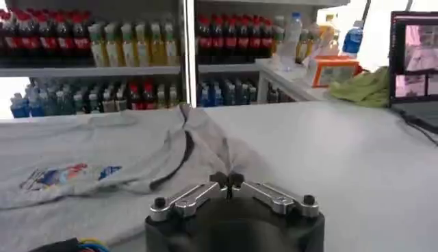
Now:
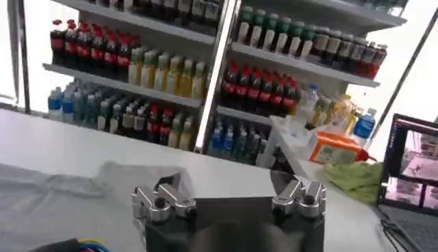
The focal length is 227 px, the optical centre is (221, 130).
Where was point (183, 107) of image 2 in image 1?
[163, 77]
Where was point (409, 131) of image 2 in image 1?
[407, 26]
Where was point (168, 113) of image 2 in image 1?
[150, 87]
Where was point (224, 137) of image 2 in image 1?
[213, 97]
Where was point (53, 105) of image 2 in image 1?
[19, 114]
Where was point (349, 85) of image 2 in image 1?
[318, 12]
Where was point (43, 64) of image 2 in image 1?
out of view
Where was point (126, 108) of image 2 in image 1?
[103, 95]
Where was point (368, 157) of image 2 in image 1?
[362, 70]
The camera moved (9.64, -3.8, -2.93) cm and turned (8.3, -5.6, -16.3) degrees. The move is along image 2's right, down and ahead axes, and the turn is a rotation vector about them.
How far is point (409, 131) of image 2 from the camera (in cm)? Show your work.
Match in image 1: (407, 26)
Lens distortion: small
With the camera's turn undone = (407, 26) rotated by (-8.3, 5.6, 16.3) degrees = (458, 117)
Disparity in x = 458 − 409 = 49 px
Pixels from centre = 458 − 221 = 237 px
Depth = (focal length × move right − pixels from centre × move ahead) / disparity = (227 × 9.64 − 237 × (-2.93)) / 49 = (2188.28 − (-694.41)) / 49 = 2882.69 / 49 = 58.8 cm
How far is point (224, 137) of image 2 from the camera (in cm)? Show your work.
Match in image 1: (213, 97)
Lens distortion: small
With the camera's turn undone = (213, 97) rotated by (-8.3, 5.6, 16.3) degrees = (240, 132)
Disparity in x = 240 − 224 = 16 px
Pixels from centre = 240 − 221 = 19 px
Depth = (focal length × move right − pixels from centre × move ahead) / disparity = (227 × 9.64 − 19 × (-2.93)) / 16 = (2188.28 − (-55.67)) / 16 = 2243.95 / 16 = 140.2 cm
